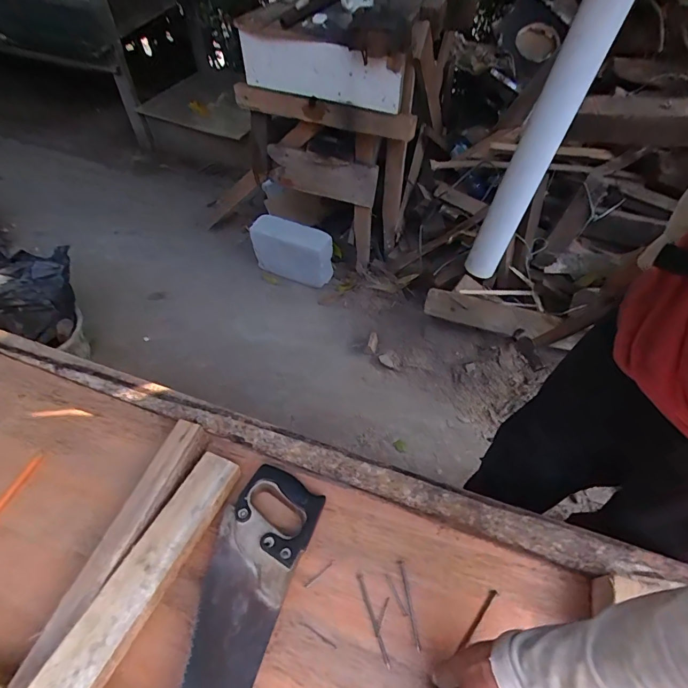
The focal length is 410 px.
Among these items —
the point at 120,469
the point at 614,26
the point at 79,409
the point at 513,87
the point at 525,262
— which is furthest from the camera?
the point at 513,87

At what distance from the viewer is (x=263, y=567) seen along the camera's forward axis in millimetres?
525

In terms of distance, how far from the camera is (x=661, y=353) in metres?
0.406

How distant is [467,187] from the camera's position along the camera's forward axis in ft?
4.231

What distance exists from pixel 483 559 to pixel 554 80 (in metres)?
0.917

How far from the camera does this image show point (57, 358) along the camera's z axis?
0.682m

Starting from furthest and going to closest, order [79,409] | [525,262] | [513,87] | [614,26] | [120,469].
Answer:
[513,87] → [525,262] → [614,26] → [79,409] → [120,469]

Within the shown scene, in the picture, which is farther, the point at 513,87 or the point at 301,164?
the point at 513,87

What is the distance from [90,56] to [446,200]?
1.649 metres

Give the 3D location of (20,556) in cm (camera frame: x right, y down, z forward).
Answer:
(-43.8, 28.8, 55.4)

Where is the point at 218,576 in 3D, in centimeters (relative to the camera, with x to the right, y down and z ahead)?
(-16.0, 29.5, 52.2)

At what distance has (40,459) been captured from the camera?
635 millimetres

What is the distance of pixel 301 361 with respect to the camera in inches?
51.59

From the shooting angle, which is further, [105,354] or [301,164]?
[105,354]

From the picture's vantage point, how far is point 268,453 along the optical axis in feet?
2.019

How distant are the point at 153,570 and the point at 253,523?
0.127 m

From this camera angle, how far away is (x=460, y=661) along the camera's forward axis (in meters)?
0.430

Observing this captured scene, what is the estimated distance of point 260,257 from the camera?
5.022 feet

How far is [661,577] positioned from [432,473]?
620 millimetres

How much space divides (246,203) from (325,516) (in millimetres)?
1300

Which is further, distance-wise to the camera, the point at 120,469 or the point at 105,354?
the point at 105,354

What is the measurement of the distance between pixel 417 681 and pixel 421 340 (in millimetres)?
900

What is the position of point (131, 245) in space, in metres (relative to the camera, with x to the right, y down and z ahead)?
(-0.784, -0.362, 1.514)
